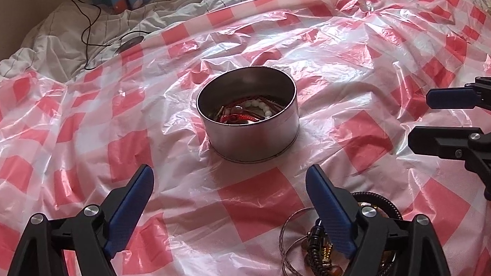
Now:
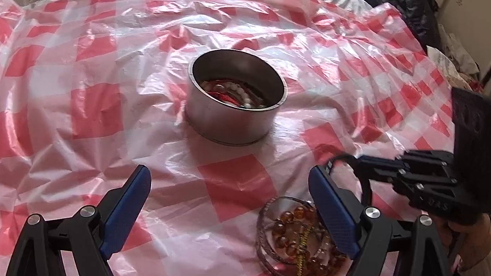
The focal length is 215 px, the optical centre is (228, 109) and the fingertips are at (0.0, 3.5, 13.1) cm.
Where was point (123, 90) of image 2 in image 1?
[150, 133]
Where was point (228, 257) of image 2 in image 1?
out of view
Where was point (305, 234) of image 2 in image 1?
[329, 246]
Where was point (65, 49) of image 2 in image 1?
[103, 110]
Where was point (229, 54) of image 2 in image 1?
[237, 74]
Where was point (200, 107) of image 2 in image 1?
[214, 132]
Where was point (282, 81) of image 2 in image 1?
[293, 82]
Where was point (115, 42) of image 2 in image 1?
[144, 93]
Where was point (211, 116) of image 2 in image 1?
[227, 138]
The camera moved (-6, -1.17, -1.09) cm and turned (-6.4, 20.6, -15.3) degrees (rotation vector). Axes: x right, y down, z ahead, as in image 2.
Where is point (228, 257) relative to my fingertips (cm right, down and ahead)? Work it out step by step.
In image 1: out of view, so can't triangulate
Depth by eye: about 13.4 cm
Right of the camera: about 0.0 cm
Down from the camera: about 11.2 cm
From the fingertips = (right, down, depth) - fingertips = (0.0, 11.2, 13.4) - (0.0, 3.5, 13.1) = (0.0, 7.7, 0.3) cm
If I closed now, would that point be between the fingertips? no
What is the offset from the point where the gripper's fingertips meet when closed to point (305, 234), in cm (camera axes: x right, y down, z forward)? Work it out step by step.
In image 1: (329, 246)
Lens distortion: large, but it mostly cancels out here
Without the rotation = (329, 246) rotated by (6.4, -20.6, 15.3) degrees = (212, 216)
Parallax in x = 212 - 305 = -93 px
Pixels from centre = 212 - 228 = -16 px
Depth = (focal length * move right - pixels from centre * move ahead) / parallax = (215 * (-6) - (-16) * (-1.09)) / (-93) = (-1290 - 17.44) / (-93) = -1307.44 / (-93) = 14.1 cm
Right of the camera: about 6.1 cm
Down from the camera: about 9.9 cm
From the fingertips = (right, down, depth) - fingertips = (6.1, 9.9, 14.1) - (0.0, 3.5, 13.1) = (6.1, 6.4, 1.0) cm
If I closed now, would that point be between the fingertips? no
